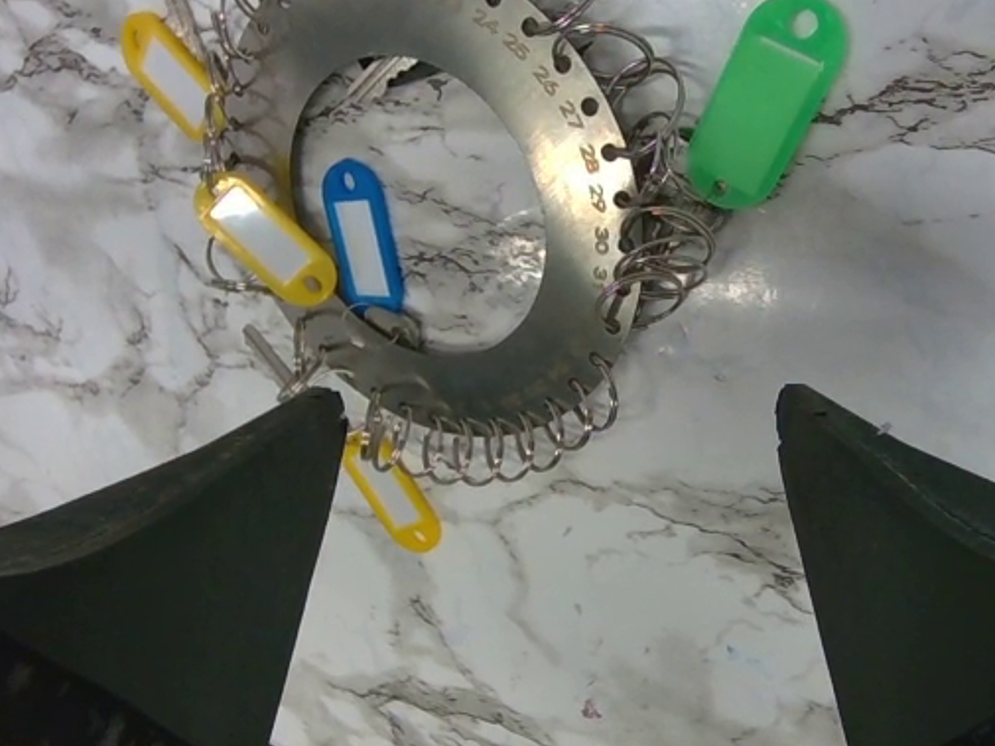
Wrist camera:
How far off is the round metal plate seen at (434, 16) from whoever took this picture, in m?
Around 0.187 metres.

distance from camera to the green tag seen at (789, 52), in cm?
Around 16.5 centimetres.

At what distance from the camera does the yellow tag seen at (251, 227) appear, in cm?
Around 22.9 centimetres.

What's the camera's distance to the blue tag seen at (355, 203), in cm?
Around 22.8 centimetres.

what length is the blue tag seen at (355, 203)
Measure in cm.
Around 4.5 centimetres.

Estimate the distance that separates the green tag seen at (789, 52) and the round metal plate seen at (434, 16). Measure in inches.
Around 3.3 inches.

